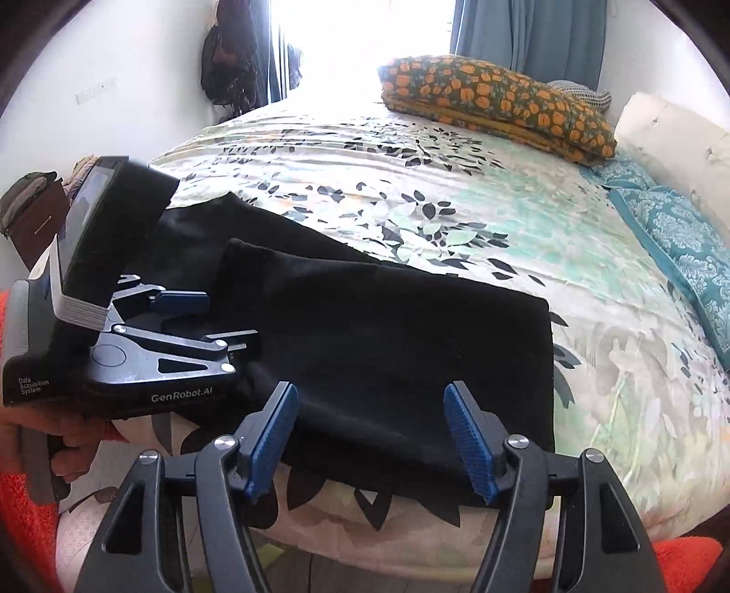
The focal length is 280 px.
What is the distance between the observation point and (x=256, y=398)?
0.159 m

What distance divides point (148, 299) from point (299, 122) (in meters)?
0.841

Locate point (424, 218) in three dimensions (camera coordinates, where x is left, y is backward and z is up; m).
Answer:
(-0.075, -0.358, 0.129)

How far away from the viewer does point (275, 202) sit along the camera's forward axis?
35.9 cm

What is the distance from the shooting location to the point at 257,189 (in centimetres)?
39.2

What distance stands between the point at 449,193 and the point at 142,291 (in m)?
0.442

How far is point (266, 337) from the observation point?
0.199 m

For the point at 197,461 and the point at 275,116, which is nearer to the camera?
the point at 197,461

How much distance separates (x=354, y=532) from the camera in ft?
0.434

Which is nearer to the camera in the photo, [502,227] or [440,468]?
[440,468]

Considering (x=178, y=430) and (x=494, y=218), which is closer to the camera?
(x=178, y=430)

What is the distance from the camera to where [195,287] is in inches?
8.89

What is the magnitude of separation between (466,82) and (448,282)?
0.952m

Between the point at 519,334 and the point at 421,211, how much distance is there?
0.238m

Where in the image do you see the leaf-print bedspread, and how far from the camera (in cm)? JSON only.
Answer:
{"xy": [456, 182], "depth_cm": 46.8}

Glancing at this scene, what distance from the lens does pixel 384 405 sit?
166mm

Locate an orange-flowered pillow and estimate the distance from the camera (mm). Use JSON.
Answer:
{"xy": [497, 105], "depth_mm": 709}

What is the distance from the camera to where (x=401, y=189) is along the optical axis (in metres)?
0.413

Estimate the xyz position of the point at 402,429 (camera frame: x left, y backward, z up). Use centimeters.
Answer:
(-1.9, -15.5, -6.8)
